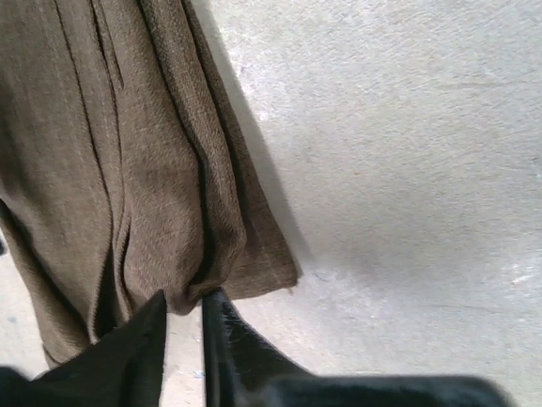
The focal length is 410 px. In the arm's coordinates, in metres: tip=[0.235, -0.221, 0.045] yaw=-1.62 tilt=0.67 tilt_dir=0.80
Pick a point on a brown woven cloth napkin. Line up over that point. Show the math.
Brown woven cloth napkin: pixel (87, 89)
Going straight down, the gripper lands at: (212, 279)
Error right in the picture ≈ -0.067 m
Error up in the picture ≈ 0.068 m
Picture right, in the arm's axes = (cos(yaw), sin(yaw)) = (cos(-1.62), sin(-1.62)) = (-0.049, -0.999)
Picture up, in the arm's axes = (-sin(yaw), cos(yaw)) = (0.999, -0.049)
Move = error right · picture right + error up · picture up = -0.067 · (-0.049, -0.999) + 0.068 · (0.999, -0.049) = (0.071, 0.064) m
Goal = tip + move = (0.235, -0.221) + (0.071, 0.064) = (0.306, -0.157) m
Length of the move = √(0.071² + 0.064²) = 0.096 m
Already lined up (within 0.02 m)? 0.096 ≥ 0.02, so no
